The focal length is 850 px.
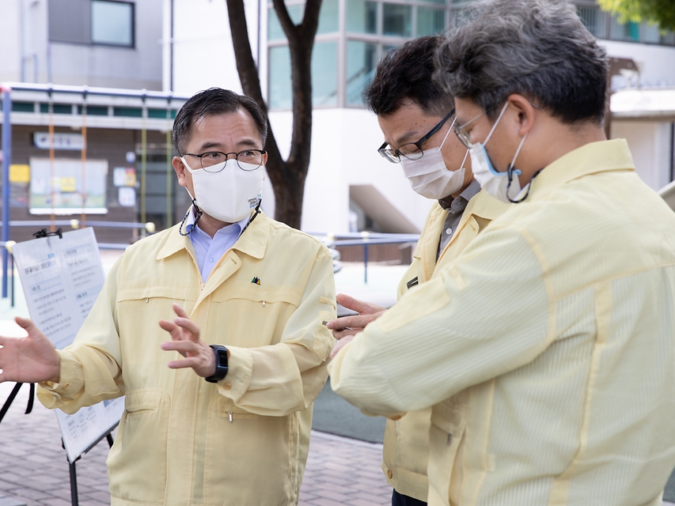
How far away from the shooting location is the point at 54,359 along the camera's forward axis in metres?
2.29

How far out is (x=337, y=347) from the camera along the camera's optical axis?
68.9 inches

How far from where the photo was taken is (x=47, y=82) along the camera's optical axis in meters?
23.1

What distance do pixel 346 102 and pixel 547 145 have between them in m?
19.7

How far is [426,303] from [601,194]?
1.20 feet

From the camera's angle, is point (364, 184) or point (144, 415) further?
point (364, 184)

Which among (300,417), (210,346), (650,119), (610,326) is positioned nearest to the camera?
(610,326)

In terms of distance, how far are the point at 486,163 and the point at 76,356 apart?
1.32 metres

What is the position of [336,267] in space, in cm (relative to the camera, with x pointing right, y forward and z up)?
(-1, 718, -12)

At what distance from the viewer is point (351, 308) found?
2.03 meters

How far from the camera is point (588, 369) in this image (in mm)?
1454

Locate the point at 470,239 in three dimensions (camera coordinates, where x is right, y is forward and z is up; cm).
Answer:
(33, 212, 3)

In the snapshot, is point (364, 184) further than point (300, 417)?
Yes

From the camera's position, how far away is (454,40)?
1.65 metres

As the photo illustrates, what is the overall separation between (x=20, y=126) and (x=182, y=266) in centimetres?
2118

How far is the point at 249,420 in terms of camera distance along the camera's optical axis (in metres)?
2.38

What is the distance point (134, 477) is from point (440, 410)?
3.63 ft

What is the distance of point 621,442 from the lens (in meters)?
1.49

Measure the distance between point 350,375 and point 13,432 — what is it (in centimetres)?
535

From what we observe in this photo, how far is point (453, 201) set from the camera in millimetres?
2412

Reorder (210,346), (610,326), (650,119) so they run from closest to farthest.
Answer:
(610,326)
(210,346)
(650,119)

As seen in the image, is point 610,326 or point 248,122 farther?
point 248,122

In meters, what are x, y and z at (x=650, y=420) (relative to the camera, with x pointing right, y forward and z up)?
(0.55, 1.51, -0.29)
